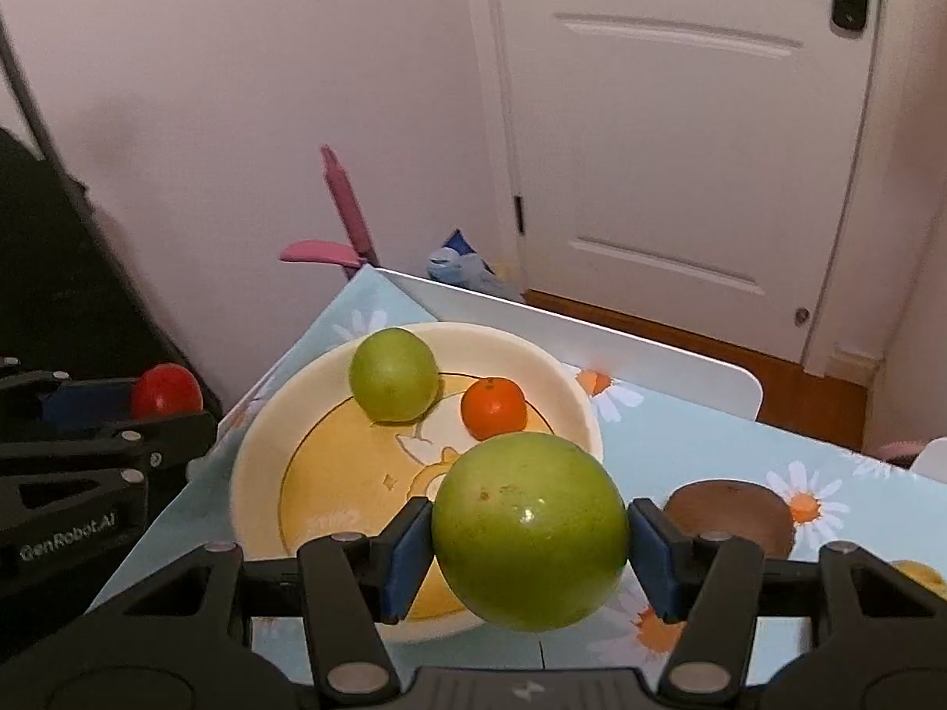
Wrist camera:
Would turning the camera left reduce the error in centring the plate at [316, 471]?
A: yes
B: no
A
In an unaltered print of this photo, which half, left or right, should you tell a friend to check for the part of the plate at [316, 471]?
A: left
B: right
A
